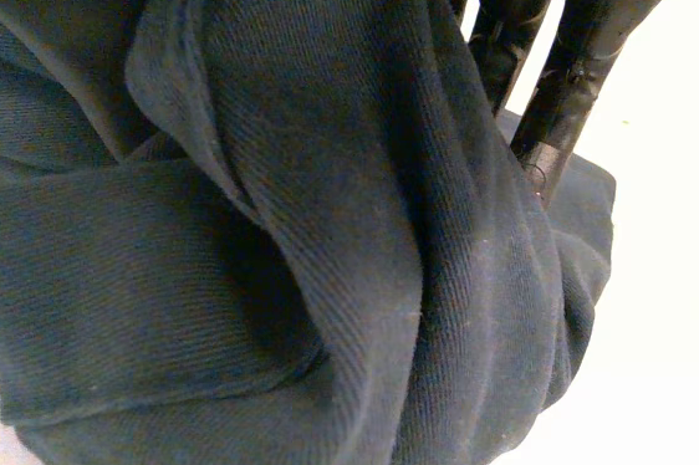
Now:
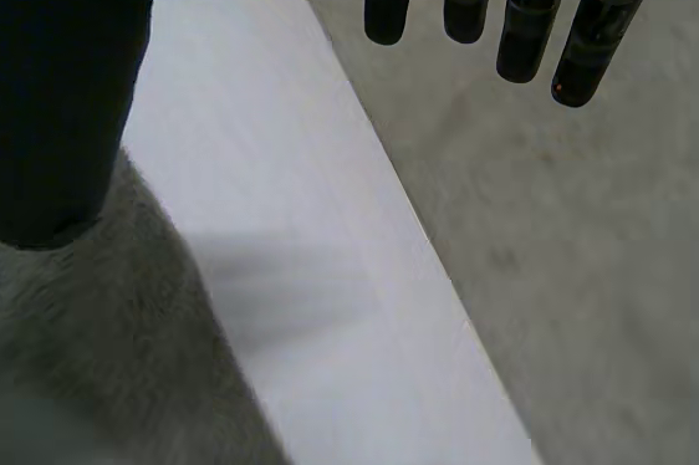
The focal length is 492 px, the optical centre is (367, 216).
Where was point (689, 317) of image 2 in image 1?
out of view
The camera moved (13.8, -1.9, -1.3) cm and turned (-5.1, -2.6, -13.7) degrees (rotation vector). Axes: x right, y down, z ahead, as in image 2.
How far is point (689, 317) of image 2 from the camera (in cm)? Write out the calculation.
Same point in image 1: out of view, so can't triangulate
Estimated depth ~ 47.3 cm
